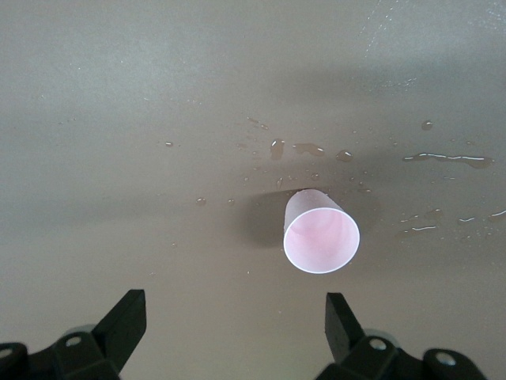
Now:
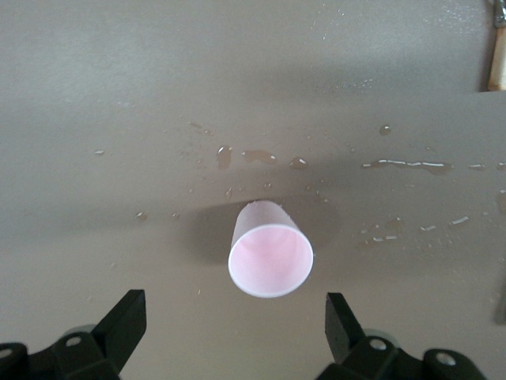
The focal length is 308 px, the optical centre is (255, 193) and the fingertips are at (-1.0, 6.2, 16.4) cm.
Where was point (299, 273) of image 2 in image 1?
[344, 255]
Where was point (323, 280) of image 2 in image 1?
[363, 266]
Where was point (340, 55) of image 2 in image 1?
[386, 57]
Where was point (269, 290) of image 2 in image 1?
[317, 269]
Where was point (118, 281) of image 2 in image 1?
[178, 259]
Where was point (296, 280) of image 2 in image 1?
[342, 260]
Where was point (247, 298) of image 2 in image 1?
[294, 279]
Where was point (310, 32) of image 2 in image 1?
[359, 36]
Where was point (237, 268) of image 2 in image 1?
[289, 247]
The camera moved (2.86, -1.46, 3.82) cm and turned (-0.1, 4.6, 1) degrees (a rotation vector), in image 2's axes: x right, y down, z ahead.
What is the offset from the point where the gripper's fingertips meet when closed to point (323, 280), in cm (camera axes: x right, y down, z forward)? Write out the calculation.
In image 1: (363, 266)
Lens distortion: small
Corrected for the turn = (363, 266) rotated by (0.1, -4.6, -1) degrees = (337, 262)
Shift in y = 262 - 280 = -18 px
Pixels from centre = 262 - 193 = 69 px
Depth = (focal length * move down - pixels from centre * move ahead) / shift = (308 * (-1.46) - 69 * 3.82) / (-18) = (-449.68 - 263.58) / (-18) = -713.26 / (-18) = 39.6 cm
Right of the camera ≈ 8.9 cm
Down from the camera ≈ 11.3 cm
Offset = (right, down, depth) - fingertips = (8.9, 11.3, 39.6) - (-1.0, 6.2, 16.4) = (9.9, 5.1, 23.2) cm
Is that point where the fingertips would close? no
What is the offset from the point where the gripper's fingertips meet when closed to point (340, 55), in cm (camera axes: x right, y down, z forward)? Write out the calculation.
In image 1: (386, 57)
Lens distortion: small, but the shift is too small to rely on once the turn is undone
Depth by eye ≈ 29.8 cm
Right of the camera = (x - centre x) * depth / focal length = (340 - 255) * 29.8 / 308 = 8.2 cm
Down from the camera = (y - centre y) * depth / focal length = (55 - 193) * 29.8 / 308 = -13.4 cm
Offset = (right, down, depth) - fingertips = (8.2, -13.4, 29.8) - (-1.0, 6.2, 16.4) = (9.2, -19.6, 13.4) cm
Is that point where the fingertips would close? no
